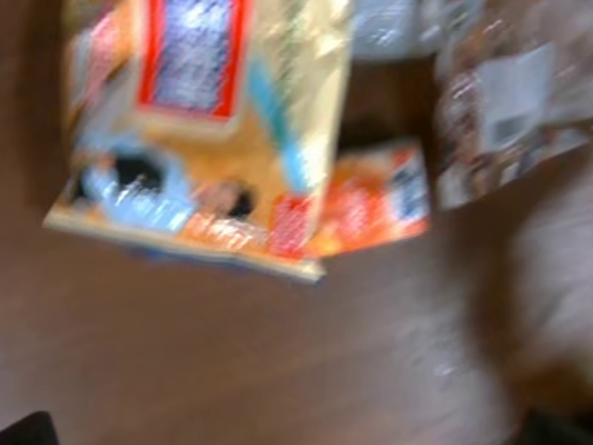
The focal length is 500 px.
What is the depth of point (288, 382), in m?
0.322
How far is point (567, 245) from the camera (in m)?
0.336
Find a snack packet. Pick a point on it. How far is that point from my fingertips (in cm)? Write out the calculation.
Where the fingertips would meet: at (287, 437), depth: about 9.5 cm
Snack packet: at (207, 60), depth: about 21.4 cm
Ahead = object depth - fingertip depth = 21.4 - 9.5 = 11.9 cm
Right of the fingertips: about -3.6 cm
Down from the fingertips: about -11.9 cm
Straight-line distance = sqrt(ahead^2 + right^2 + down^2) = sqrt(11.9^2 + (-3.6)^2 + (-11.9)^2) = 17.2 cm
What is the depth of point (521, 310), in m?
0.345
